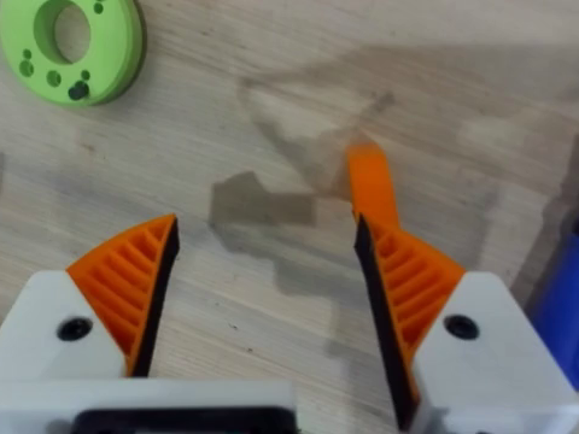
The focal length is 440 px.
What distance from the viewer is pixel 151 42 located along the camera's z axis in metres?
0.269

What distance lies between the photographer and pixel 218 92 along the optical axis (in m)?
0.276

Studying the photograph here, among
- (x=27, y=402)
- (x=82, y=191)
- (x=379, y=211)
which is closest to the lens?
(x=27, y=402)

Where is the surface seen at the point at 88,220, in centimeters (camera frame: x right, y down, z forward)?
(-14.5, 0.2, 31.0)

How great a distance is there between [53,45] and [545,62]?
11.62 inches

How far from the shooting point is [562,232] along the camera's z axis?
0.951 feet

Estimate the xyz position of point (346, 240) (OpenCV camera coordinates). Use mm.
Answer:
(38, 16, 302)

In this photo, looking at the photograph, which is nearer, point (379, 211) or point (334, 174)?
point (379, 211)

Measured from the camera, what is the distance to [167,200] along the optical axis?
0.989 ft

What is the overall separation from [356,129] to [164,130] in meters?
0.124

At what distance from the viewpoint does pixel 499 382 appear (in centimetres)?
10.9

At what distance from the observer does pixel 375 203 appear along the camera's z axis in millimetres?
237

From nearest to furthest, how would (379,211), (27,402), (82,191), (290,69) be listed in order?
(27,402), (379,211), (290,69), (82,191)

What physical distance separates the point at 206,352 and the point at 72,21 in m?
0.250

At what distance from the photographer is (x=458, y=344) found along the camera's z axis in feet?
0.389

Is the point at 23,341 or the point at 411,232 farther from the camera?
the point at 411,232

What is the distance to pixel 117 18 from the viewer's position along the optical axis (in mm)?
248

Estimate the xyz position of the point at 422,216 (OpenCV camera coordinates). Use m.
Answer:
(0.086, 0.000, 0.293)

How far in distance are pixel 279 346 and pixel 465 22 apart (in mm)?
246

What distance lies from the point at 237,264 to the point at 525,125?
202 mm

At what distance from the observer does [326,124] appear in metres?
0.278

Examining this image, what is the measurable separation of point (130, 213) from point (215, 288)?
3.19 inches

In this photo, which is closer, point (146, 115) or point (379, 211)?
point (379, 211)
